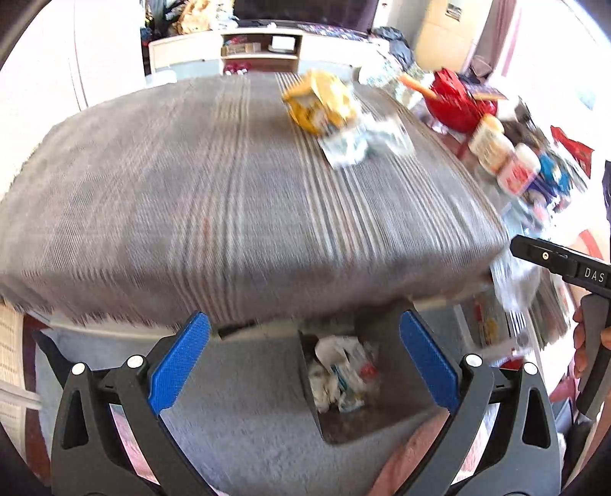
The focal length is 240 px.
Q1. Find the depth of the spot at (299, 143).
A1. approx. 10.9 in

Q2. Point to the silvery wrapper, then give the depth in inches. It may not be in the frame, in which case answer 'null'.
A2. (355, 143), 10.3 in

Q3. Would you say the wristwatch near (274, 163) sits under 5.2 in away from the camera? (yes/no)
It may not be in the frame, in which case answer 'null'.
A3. null

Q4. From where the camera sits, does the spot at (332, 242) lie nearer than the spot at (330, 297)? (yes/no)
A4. yes

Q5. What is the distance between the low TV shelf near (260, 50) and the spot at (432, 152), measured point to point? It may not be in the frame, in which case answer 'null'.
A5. approx. 59.2 in

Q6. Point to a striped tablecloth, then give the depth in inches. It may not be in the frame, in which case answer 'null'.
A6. (229, 198), 8.2 in

